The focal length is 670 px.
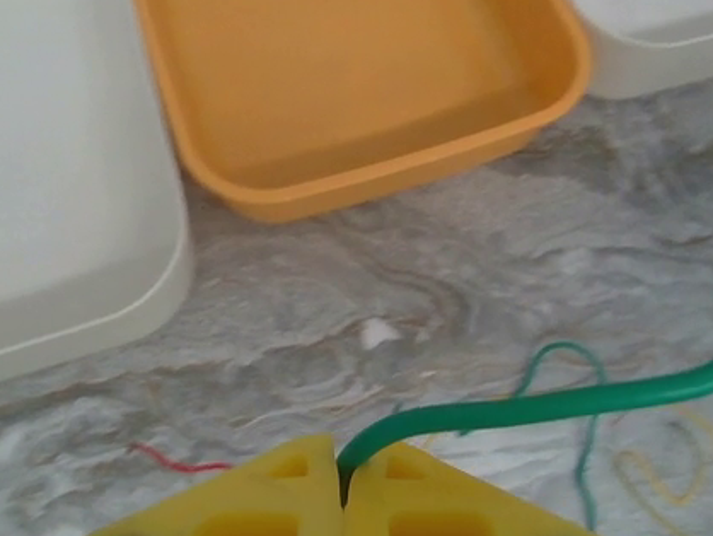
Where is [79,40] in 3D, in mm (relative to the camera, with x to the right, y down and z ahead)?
(-195, -160, 453)

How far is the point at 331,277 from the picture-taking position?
0.413m

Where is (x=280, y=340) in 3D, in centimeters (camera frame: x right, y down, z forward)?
(-4.5, 4.2, 39.9)

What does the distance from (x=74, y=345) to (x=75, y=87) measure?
194 mm

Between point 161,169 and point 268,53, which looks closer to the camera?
point 161,169

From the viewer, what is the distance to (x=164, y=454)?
0.375 meters

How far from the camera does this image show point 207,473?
0.372 metres

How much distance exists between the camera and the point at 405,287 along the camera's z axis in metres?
0.413

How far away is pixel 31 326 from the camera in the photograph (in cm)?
38.8

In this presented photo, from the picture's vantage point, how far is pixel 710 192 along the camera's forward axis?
1.454 feet

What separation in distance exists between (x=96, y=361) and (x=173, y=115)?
0.150 m

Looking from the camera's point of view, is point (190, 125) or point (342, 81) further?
point (342, 81)

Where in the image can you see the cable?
(597, 395)

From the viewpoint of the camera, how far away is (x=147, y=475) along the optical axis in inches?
14.60

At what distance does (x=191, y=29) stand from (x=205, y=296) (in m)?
0.193

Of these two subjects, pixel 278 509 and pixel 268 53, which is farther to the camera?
pixel 268 53

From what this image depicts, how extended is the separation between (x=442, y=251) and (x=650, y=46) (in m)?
0.171

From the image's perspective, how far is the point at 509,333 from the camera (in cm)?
40.6
